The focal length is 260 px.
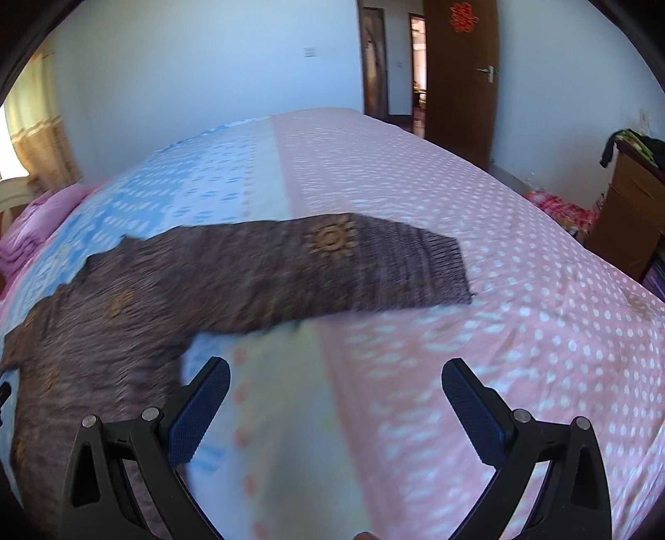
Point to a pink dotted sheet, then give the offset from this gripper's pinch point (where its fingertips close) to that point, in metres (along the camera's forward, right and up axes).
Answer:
(520,332), offset (0.036, 0.150, -0.002)

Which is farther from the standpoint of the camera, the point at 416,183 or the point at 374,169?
the point at 374,169

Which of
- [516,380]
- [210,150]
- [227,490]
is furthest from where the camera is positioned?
[210,150]

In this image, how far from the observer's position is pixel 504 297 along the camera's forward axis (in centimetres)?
19.1

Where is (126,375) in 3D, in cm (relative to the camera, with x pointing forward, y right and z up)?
(15.8, -18.3, -7.9)

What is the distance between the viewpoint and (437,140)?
2149 millimetres

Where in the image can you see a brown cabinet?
(628,208)

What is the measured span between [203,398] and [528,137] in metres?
2.141

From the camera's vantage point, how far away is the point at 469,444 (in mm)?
121

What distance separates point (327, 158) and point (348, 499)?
50.5 cm

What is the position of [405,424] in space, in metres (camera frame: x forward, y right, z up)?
(0.136, 0.044, -0.085)

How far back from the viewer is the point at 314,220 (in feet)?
0.946

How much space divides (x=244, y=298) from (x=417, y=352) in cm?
15.1

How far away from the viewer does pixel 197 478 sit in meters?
0.113

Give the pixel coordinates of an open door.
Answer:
(461, 75)

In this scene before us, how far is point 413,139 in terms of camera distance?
0.546 metres

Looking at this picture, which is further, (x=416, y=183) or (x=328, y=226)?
(x=416, y=183)

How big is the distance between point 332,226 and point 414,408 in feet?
0.640

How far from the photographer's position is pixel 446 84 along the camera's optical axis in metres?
1.652

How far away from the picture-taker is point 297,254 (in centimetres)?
24.8
